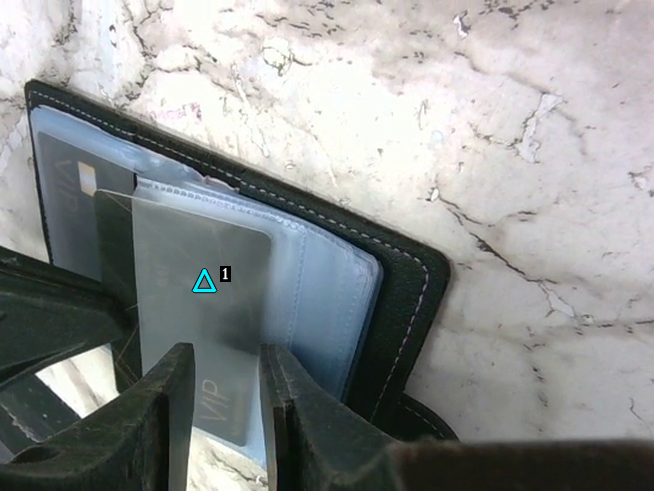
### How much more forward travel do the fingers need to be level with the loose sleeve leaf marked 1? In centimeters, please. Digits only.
1.8

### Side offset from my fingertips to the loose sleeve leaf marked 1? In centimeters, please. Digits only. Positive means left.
0.8

